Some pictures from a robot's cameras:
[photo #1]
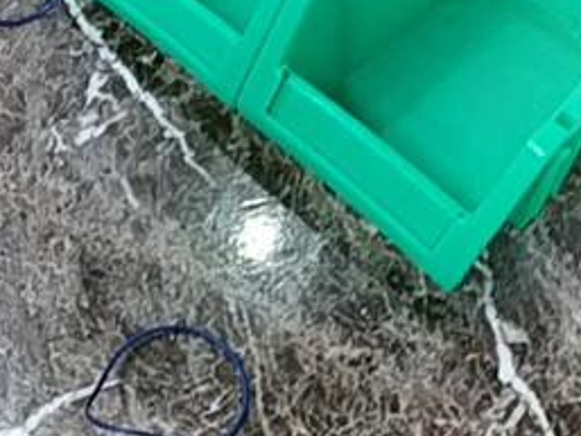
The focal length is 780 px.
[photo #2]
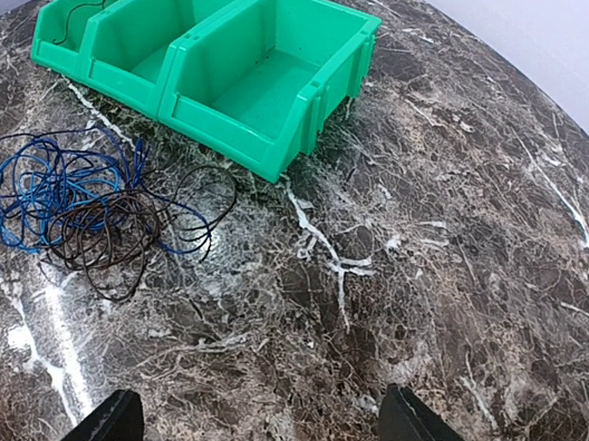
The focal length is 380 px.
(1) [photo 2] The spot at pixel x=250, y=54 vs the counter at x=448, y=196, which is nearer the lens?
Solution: Between the spot at pixel x=250, y=54 and the counter at x=448, y=196, the lens is nearest to the counter at x=448, y=196.
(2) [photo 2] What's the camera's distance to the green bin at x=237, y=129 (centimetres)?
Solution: Seen from the camera, the green bin at x=237, y=129 lies at a depth of 27.7 centimeters.
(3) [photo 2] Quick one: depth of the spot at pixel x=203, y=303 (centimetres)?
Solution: Looking through the camera, the spot at pixel x=203, y=303 is about 25.4 centimeters away.
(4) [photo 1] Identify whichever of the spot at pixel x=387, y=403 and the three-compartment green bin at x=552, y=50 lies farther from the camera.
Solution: Between the spot at pixel x=387, y=403 and the three-compartment green bin at x=552, y=50, the greater distance from the camera belongs to the three-compartment green bin at x=552, y=50.
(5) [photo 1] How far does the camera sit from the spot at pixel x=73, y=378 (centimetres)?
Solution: Along the camera's viewing axis, the spot at pixel x=73, y=378 is 30.2 centimeters out.
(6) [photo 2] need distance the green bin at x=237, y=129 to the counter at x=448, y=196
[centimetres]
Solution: distance from the green bin at x=237, y=129 to the counter at x=448, y=196 is roughly 18.3 centimeters
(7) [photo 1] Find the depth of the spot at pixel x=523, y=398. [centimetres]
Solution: Looking through the camera, the spot at pixel x=523, y=398 is about 29.1 centimeters away.
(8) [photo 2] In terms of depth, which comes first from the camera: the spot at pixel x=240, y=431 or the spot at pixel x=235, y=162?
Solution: Of the spot at pixel x=240, y=431 and the spot at pixel x=235, y=162, nearest the camera position is the spot at pixel x=240, y=431.
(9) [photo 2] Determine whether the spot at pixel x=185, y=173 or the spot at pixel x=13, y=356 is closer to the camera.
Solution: Of the two, the spot at pixel x=185, y=173 and the spot at pixel x=13, y=356, the one nearest the camera is the spot at pixel x=13, y=356.
